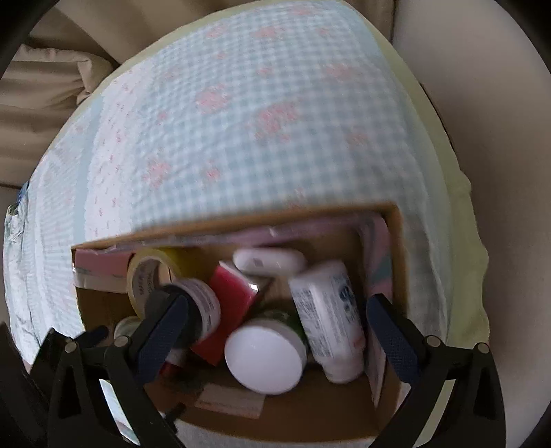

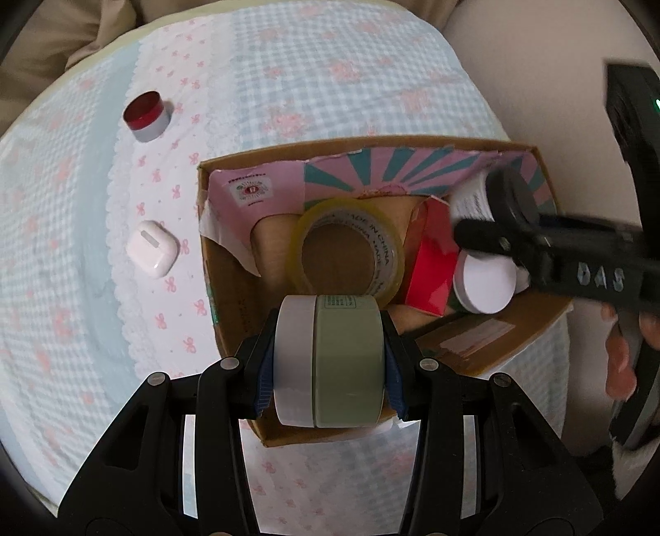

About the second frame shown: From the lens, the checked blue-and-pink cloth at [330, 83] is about 0.28 meters away.
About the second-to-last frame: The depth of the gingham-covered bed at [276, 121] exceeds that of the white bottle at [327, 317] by 0.06 meters.
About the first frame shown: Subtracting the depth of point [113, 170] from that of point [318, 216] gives -0.16 meters.
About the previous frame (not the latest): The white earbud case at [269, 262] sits 0.17 meters from the camera.
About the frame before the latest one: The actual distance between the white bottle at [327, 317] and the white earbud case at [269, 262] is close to 0.06 meters.
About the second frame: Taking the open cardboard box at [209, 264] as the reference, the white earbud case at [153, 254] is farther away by 0.07 meters.
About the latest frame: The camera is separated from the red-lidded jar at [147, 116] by 0.20 meters.
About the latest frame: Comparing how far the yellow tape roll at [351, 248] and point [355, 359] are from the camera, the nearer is point [355, 359].
